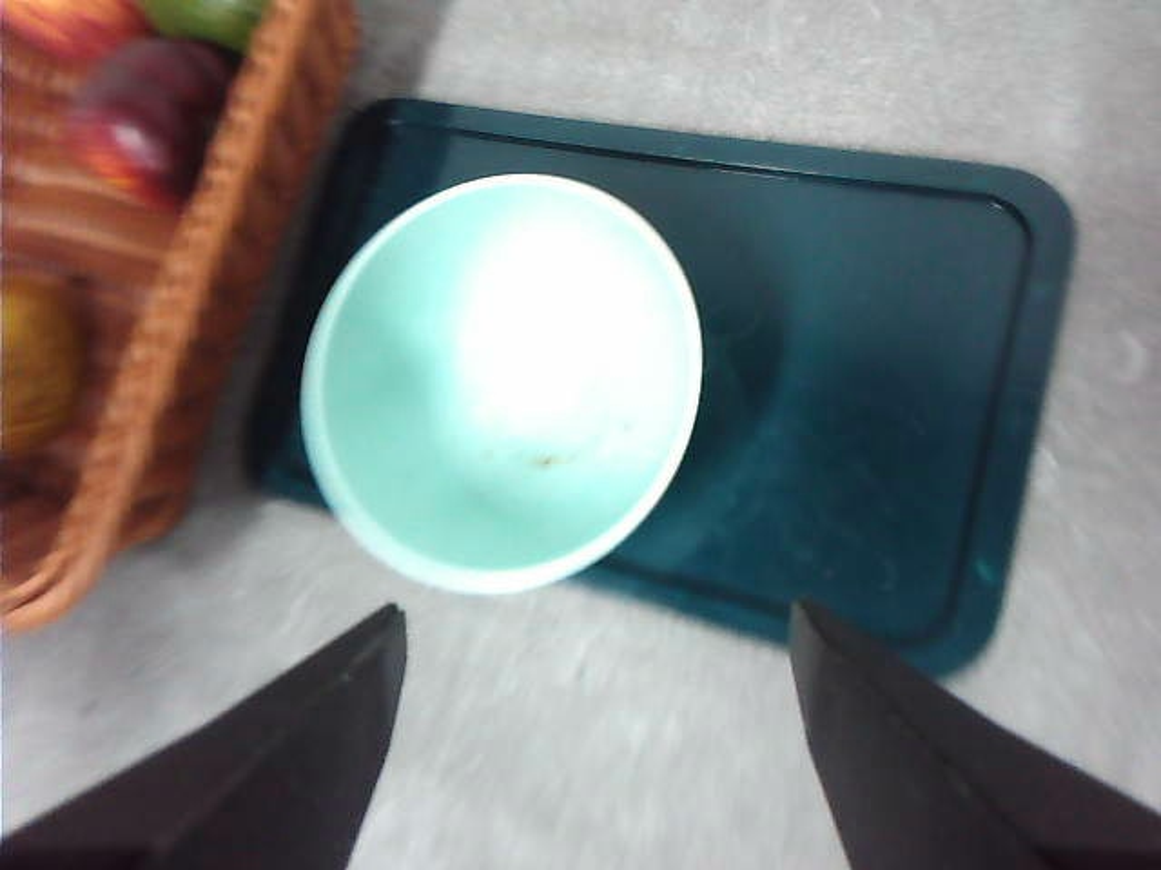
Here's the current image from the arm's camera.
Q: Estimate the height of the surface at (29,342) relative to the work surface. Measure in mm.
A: 45
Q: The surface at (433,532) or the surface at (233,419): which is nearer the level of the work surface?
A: surface at (233,419)
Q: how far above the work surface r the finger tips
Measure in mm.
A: 147
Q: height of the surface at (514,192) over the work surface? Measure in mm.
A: 52
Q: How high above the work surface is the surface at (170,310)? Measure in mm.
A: 58
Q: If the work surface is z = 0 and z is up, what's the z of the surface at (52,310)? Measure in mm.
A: 38
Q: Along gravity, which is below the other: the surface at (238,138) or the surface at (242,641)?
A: surface at (242,641)
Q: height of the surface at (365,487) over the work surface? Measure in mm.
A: 50
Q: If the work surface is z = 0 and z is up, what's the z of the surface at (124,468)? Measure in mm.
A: 58
